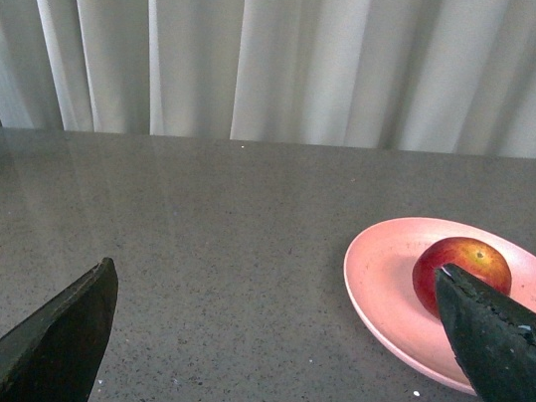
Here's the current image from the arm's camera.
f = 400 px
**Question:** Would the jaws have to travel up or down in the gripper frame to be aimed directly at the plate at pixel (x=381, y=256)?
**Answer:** down

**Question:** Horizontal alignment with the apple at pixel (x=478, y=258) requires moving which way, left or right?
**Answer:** right

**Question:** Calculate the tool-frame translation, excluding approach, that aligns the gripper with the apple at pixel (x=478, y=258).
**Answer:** right by 209 millimetres and down by 159 millimetres

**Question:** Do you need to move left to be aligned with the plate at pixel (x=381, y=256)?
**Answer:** no

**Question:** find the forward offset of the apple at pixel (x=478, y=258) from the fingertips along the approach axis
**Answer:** 198 millimetres

